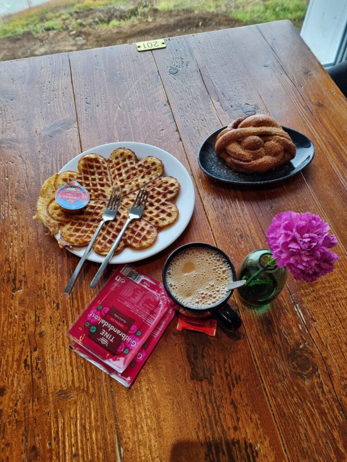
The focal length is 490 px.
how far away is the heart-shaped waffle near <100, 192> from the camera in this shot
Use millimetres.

approx. 774 mm

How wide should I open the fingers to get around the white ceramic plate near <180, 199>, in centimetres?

approx. 21.5 cm

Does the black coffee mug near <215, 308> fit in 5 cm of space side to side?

nope

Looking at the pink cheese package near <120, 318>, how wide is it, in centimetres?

approx. 10.3 cm

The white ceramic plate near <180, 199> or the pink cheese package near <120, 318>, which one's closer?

the pink cheese package

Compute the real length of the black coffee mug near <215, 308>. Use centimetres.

approx. 12.7 cm

